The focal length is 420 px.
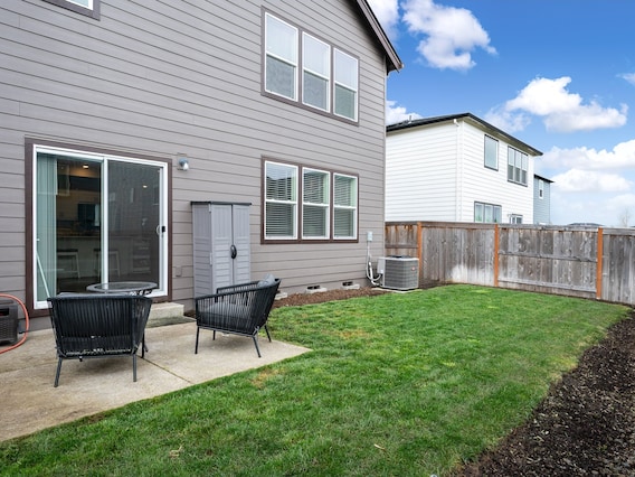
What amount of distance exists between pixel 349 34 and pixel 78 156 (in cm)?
699

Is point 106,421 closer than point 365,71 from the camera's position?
Yes

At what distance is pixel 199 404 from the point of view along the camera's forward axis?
3049mm

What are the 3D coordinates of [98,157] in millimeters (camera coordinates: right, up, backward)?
(-2922, 1083, -5466)

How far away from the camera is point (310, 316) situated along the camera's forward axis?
253 inches

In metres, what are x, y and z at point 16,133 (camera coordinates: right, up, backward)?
(-3.51, 1.22, -4.73)

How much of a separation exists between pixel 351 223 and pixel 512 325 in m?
4.55

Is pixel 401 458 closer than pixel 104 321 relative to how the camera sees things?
Yes

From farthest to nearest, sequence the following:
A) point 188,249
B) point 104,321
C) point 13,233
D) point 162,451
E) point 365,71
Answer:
point 365,71 → point 188,249 → point 13,233 → point 104,321 → point 162,451

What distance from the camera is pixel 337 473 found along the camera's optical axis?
91.0 inches

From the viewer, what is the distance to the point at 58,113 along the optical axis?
5.08 metres

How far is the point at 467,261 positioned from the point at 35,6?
10.3 metres

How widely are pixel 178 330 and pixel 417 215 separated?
12.4 m

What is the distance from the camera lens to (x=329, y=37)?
30.2ft

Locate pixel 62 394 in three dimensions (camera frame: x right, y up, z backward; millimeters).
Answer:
(-1975, -1205, -3151)

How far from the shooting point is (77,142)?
524 centimetres

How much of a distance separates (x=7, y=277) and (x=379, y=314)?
508 cm

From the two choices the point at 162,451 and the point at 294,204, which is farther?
the point at 294,204

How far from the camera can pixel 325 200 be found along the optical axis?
9262mm

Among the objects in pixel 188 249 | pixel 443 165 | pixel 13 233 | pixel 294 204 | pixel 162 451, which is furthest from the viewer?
pixel 443 165

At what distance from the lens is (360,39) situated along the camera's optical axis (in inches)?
399

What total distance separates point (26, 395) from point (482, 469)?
327 centimetres

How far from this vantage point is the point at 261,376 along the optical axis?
3.70 metres
